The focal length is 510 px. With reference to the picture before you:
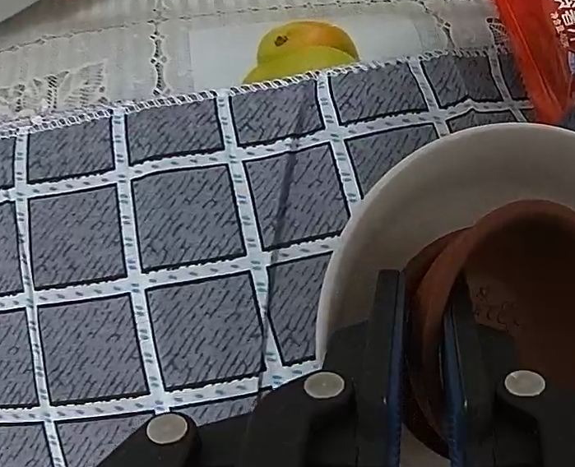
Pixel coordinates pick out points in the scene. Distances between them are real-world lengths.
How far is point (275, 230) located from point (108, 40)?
10.9 cm

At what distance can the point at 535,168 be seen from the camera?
0.134 m

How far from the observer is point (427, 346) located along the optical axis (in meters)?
0.101

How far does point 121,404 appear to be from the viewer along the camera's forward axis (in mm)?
157

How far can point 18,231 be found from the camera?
171mm

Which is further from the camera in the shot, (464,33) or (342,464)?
(464,33)

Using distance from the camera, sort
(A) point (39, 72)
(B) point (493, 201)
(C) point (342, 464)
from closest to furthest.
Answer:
(C) point (342, 464) → (B) point (493, 201) → (A) point (39, 72)

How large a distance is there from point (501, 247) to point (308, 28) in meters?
0.124

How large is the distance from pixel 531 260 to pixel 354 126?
0.088 meters

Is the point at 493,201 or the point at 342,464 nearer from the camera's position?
the point at 342,464

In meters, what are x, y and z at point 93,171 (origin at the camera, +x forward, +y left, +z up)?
(0.180, 0.074, 0.020)

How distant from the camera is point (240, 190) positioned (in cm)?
17.9

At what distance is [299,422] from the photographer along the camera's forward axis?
0.245 feet

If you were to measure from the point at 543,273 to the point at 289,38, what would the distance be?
134 mm

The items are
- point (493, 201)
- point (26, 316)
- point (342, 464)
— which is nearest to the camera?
point (342, 464)

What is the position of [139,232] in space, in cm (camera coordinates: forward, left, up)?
(17.3, 5.2, -0.1)

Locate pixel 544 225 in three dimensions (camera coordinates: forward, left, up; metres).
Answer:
(0.119, -0.066, 0.001)

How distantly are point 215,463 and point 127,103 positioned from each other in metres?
0.148

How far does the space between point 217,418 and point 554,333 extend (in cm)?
10.5

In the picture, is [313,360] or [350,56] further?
[350,56]

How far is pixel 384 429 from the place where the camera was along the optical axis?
7.4 centimetres

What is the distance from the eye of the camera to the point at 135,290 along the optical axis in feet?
0.553

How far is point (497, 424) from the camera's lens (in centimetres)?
7.2
